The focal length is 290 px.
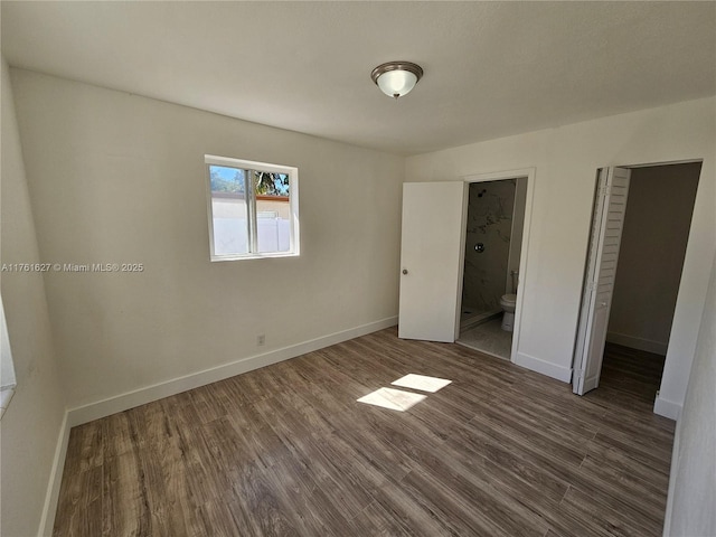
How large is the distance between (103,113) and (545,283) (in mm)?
3825

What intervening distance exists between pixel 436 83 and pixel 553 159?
61.6 inches

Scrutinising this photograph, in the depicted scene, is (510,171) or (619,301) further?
(619,301)

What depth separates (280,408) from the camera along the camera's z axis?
232 centimetres

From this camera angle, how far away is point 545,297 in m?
2.85

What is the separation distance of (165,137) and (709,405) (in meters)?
3.34

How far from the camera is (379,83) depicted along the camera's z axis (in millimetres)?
1734

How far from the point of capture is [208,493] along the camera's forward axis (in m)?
1.59

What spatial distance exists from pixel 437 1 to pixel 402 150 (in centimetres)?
253

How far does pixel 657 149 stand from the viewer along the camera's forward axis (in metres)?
2.18

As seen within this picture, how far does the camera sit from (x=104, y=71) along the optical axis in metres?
1.75

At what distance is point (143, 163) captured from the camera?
7.06 feet

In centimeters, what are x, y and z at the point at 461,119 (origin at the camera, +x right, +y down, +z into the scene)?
(88, -127, 250)

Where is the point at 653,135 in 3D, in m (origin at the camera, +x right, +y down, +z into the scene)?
(2.20, -0.99, 2.18)

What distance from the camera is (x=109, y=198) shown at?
6.72ft

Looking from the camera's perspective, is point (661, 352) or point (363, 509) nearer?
point (363, 509)

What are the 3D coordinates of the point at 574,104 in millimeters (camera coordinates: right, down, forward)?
(1590, -1204, 2154)

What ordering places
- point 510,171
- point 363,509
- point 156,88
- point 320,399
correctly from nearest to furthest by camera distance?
1. point 363,509
2. point 156,88
3. point 320,399
4. point 510,171

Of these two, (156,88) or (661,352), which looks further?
(661,352)

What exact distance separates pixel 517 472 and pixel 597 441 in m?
0.73

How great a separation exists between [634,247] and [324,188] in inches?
146

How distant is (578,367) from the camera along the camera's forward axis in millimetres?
2561

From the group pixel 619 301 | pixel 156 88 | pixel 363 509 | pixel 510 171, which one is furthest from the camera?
pixel 619 301
